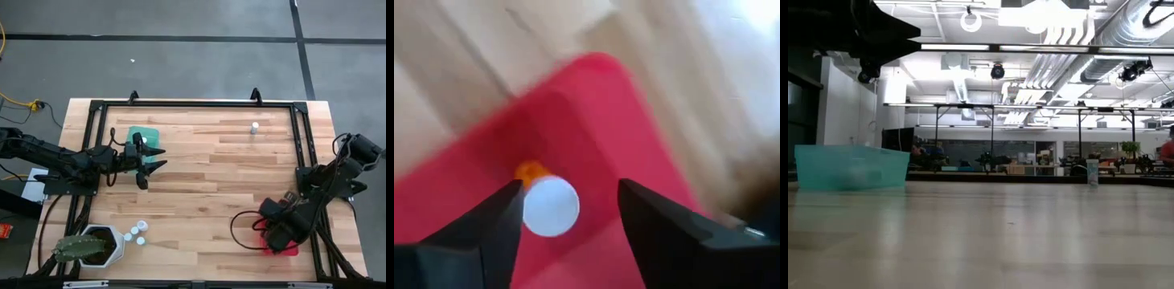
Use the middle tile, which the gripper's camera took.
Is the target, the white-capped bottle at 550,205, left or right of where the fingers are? Left.
